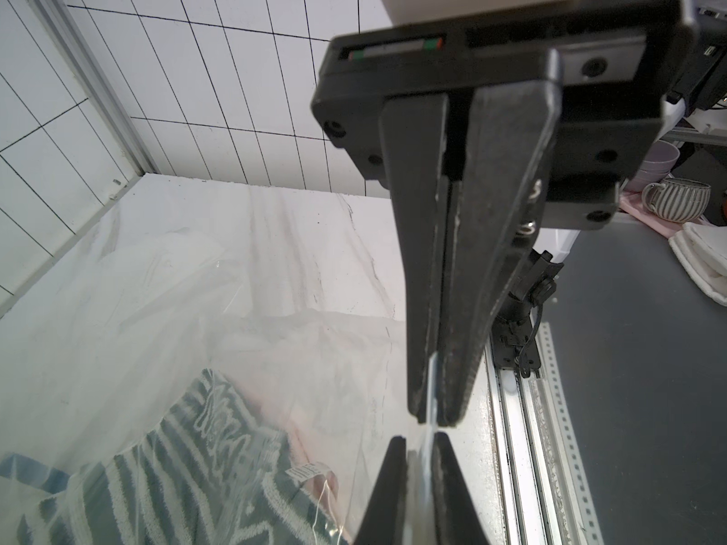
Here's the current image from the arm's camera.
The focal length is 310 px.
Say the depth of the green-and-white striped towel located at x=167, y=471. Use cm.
36.7cm
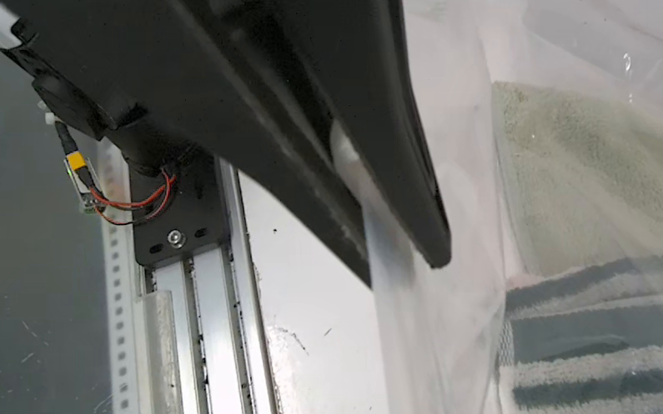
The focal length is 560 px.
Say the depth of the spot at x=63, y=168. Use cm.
50.3cm
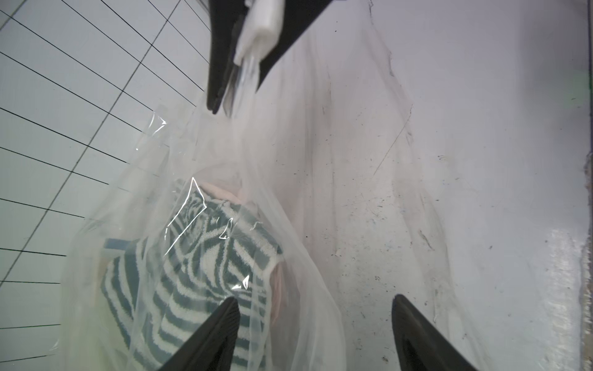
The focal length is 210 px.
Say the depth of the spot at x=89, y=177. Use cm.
44.9cm
